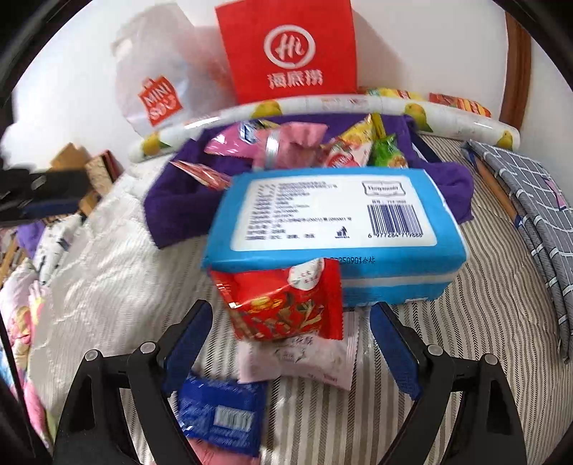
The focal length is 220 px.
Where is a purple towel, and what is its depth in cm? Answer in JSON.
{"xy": [179, 207], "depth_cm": 19.5}
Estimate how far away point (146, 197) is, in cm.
20.4
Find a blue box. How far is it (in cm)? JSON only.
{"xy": [393, 233], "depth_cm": 10.9}
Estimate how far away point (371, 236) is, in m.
0.11
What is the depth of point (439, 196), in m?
0.12
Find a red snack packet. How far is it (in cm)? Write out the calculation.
Pixel: (271, 304)
Endpoints: (229, 307), (341, 298)
Span in pixels = √((341 − 229)² + (307 − 298)²) = 112 px
Real span ≈ 5.5 cm
Depth = focal length × real span ÷ span in pixels = 220 × 5.5 ÷ 112 = 10.8 cm
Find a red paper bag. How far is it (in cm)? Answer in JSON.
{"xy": [287, 54], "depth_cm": 26.9}
